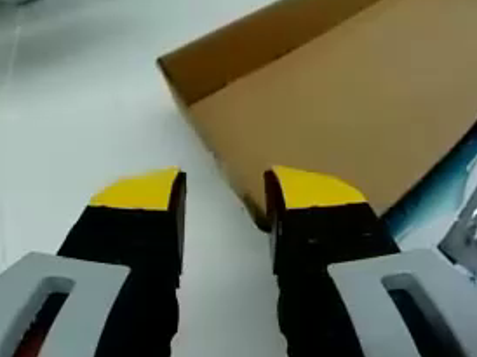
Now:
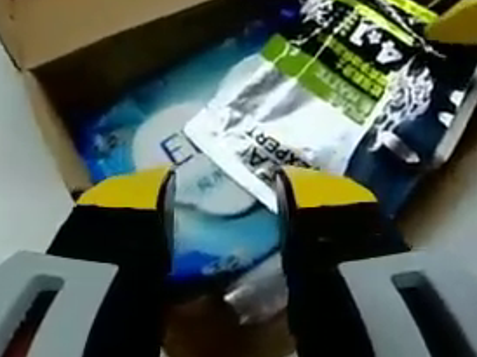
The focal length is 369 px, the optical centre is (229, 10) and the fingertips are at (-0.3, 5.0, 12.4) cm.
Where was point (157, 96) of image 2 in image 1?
[407, 217]
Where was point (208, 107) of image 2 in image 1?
[458, 216]
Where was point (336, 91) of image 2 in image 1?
out of view
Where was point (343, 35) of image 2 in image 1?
out of view
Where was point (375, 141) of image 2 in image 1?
out of view
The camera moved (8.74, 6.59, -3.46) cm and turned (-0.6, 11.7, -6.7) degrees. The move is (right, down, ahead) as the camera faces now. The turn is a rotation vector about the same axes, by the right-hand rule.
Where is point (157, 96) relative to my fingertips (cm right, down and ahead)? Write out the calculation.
Same point in image 1: (407, 217)
Lens distortion: too large to triangulate
Estimated depth ≈ 20.3 cm
Right of the camera ≈ -4.1 cm
Down from the camera ≈ 4.9 cm
From the fingertips = (right, down, depth) − fingertips = (-4.1, 4.9, 20.3) − (-0.3, 5.0, 12.4) = (-3.8, -0.1, 7.9) cm
Would the fingertips close on that exact spot? no
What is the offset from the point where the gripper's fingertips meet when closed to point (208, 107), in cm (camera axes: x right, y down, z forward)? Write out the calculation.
Same point in image 1: (458, 216)
Lens distortion: too large to triangulate
Estimated depth ≈ 20.0 cm
Right of the camera ≈ -1.2 cm
Down from the camera ≈ 5.4 cm
From the fingertips = (right, down, depth) − fingertips = (-1.2, 5.4, 20.0) − (-0.3, 5.0, 12.4) = (-0.9, 0.4, 7.6) cm
Would the fingertips close on that exact spot? no
